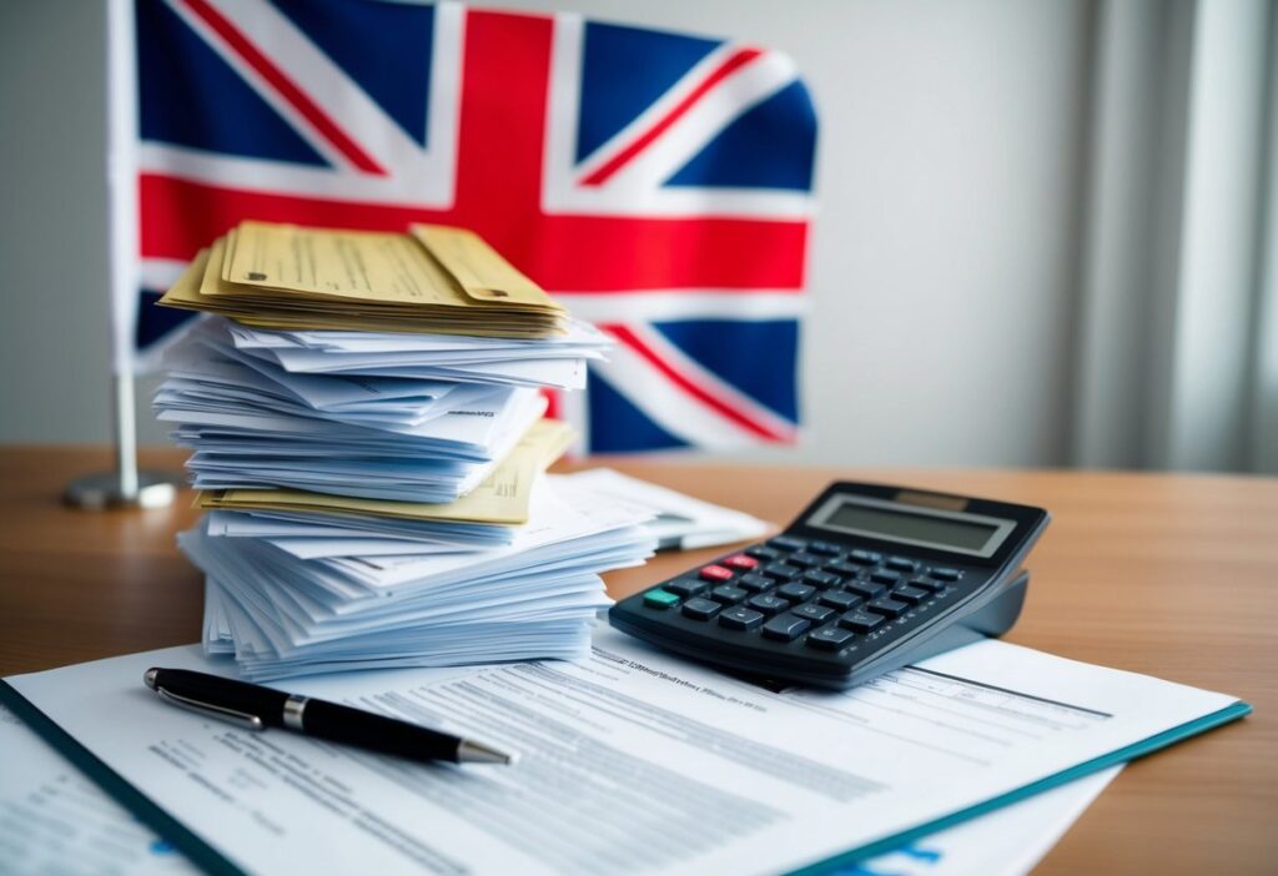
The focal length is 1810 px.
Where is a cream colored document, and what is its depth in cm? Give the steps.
Location: (367, 283)
Endpoints: (187, 272), (563, 307)
Size in pixels = √((563 - 187)² + (307 - 272)²) = 378 px
True size ≈ 15.1 cm
Distance = focal length × true size / size in pixels = 1810 × 15.1 / 378 = 72.3 cm
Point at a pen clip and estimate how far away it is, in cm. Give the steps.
Location: (212, 710)
Endpoints: (156, 693), (265, 726)
Size in pixels = √((265 - 156)² + (726 - 693)²) = 114 px
True size ≈ 3.9 cm
Distance = focal length × true size / size in pixels = 1810 × 3.9 / 114 = 61.9 cm
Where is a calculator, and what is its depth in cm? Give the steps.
Location: (850, 589)
Endpoints: (617, 627), (1046, 528)
Size in pixels = √((1046 - 617)² + (627 - 528)²) = 440 px
True size ≈ 17.5 cm
Distance = focal length × true size / size in pixels = 1810 × 17.5 / 440 = 72.0 cm
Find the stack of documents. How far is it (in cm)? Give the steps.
Location: (385, 456)
Endpoints: (224, 237), (534, 655)
Size in pixels = √((534 - 224)² + (655 - 237)²) = 520 px
True size ≈ 19.8 cm
Distance = focal length × true size / size in pixels = 1810 × 19.8 / 520 = 68.9 cm
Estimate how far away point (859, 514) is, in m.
0.804
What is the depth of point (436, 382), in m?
0.705
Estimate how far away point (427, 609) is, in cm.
67.4
